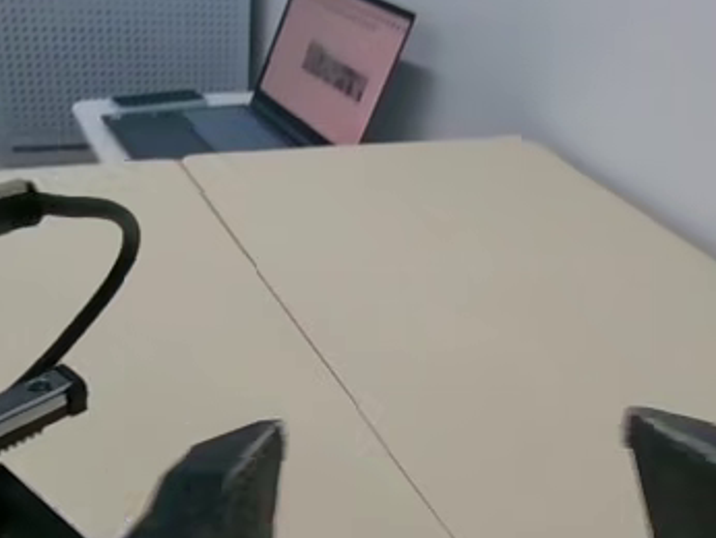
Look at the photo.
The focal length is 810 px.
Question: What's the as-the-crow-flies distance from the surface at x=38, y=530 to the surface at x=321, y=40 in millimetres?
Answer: ~1026 mm

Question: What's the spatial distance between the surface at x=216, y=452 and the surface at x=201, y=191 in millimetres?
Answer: ~596 mm

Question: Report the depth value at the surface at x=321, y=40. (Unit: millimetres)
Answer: ~1149 mm

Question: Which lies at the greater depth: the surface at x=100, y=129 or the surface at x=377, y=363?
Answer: the surface at x=100, y=129

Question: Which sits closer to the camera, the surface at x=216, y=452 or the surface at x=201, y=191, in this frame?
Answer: the surface at x=216, y=452

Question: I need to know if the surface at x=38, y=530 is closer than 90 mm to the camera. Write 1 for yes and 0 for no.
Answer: 0

